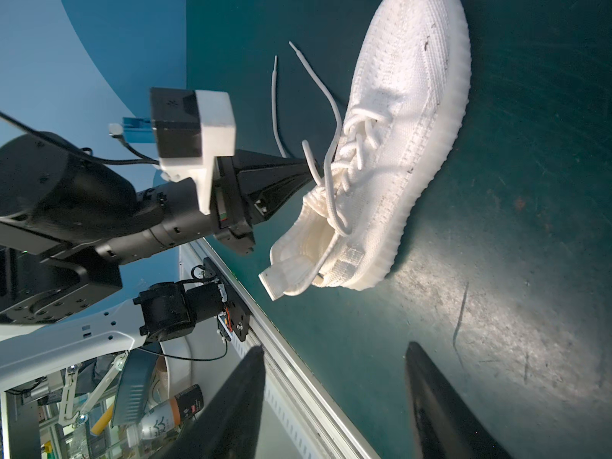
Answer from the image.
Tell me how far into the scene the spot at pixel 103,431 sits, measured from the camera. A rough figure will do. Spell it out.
Seventy-nine centimetres
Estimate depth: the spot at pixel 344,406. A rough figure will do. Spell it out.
Thirty-two centimetres
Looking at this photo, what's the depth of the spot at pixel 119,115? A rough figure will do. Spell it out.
Fifty-eight centimetres
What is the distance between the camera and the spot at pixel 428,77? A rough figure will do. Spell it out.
Sixteen centimetres
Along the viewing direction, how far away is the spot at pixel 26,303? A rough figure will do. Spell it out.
Twenty-three centimetres
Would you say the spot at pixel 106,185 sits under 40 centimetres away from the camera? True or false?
True
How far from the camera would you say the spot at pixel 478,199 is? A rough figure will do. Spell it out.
Seventeen centimetres
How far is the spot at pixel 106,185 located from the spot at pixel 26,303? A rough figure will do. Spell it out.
Twelve centimetres
